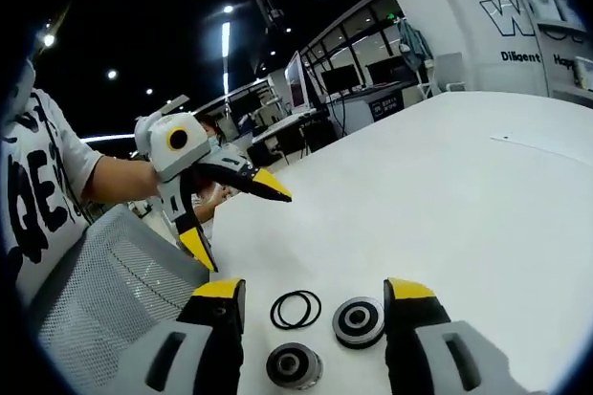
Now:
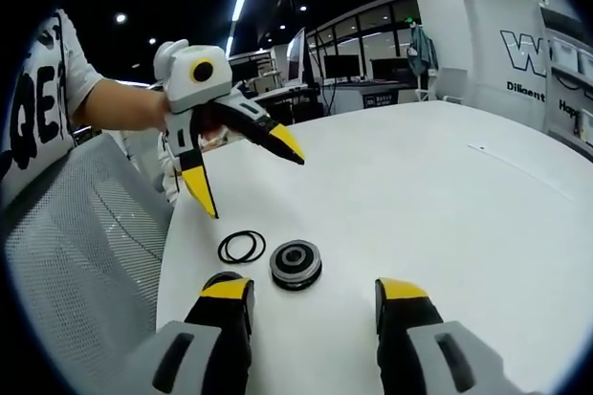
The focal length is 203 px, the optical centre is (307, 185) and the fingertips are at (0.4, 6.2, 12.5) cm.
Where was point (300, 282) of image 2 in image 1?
[367, 342]
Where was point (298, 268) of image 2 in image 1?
[364, 329]
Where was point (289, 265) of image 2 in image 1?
[354, 328]
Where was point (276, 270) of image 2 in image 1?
[341, 333]
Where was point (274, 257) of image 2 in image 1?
[337, 319]
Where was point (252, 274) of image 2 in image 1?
[312, 337]
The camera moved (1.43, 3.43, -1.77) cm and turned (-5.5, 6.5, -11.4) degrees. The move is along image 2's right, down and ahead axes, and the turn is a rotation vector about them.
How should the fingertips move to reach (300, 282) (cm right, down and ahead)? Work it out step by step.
In image 1: (367, 342)
Lens distortion: too large to triangulate
Estimated depth ~ 14.2 cm
Right of the camera ~ -0.6 cm
Down from the camera ~ 7.4 cm
From the fingertips = (right, down, depth) - fingertips = (-0.6, 7.4, 14.2) - (0.4, 6.2, 12.5) = (-1.0, 1.2, 1.7) cm
Between the fingers? no
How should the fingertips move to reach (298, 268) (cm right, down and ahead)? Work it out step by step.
In image 1: (364, 329)
Lens distortion: too large to triangulate
Estimated depth ~ 14.7 cm
Right of the camera ~ -0.7 cm
Down from the camera ~ 6.4 cm
From the fingertips = (right, down, depth) - fingertips = (-0.7, 6.4, 14.7) - (0.4, 6.2, 12.5) = (-1.1, 0.2, 2.2) cm
Between the fingers? no
